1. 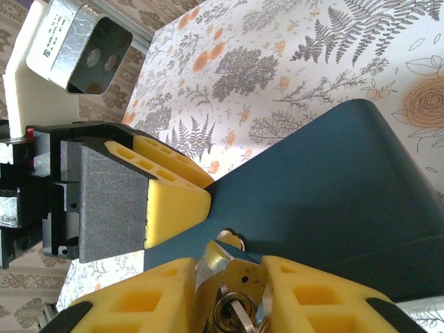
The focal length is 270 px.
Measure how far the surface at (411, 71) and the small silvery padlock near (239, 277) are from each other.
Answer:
9.1 inches
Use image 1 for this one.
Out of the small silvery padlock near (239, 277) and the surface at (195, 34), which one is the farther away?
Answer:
the surface at (195, 34)
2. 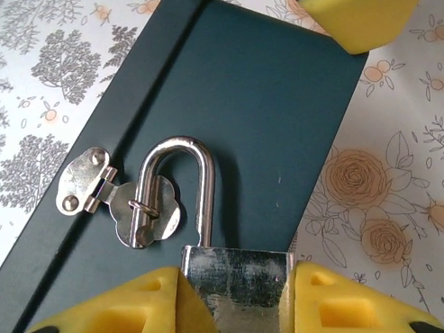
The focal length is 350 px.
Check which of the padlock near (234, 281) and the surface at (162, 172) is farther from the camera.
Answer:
the surface at (162, 172)
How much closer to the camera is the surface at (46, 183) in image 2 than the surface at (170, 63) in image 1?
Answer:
12.3 inches
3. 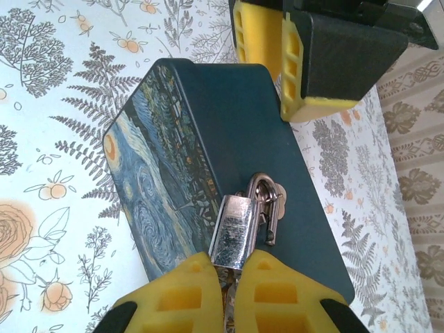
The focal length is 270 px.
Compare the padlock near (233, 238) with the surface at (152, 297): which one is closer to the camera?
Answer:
the surface at (152, 297)
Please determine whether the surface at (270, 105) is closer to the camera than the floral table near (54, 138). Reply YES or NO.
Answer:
YES
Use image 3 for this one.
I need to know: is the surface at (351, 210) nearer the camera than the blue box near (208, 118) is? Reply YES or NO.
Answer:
NO
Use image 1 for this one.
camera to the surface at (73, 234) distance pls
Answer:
5.5 inches
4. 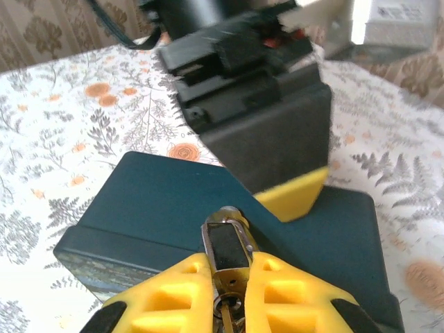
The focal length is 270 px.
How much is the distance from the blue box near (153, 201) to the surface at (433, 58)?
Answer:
19.3 inches
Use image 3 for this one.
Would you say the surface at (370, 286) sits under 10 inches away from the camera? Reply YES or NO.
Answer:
NO
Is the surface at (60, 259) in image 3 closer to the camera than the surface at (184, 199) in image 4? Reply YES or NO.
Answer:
NO
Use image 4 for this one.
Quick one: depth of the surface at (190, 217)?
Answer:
5.9 inches
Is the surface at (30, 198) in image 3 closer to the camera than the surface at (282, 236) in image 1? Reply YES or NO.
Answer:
NO
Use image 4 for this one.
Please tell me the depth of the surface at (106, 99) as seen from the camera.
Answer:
17.0 inches
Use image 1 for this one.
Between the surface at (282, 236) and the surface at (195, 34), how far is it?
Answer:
20.1 inches
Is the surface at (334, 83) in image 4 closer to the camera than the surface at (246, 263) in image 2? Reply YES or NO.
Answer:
NO
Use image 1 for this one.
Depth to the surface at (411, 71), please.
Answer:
8.6 inches
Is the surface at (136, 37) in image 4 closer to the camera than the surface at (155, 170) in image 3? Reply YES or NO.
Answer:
NO
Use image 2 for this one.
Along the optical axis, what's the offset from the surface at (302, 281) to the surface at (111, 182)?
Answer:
1.2 inches
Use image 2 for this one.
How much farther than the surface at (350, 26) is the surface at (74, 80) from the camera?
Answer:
7.2 inches
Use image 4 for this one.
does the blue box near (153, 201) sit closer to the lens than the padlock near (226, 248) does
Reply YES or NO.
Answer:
NO
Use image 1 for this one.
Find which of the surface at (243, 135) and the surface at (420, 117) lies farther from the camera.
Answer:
the surface at (243, 135)
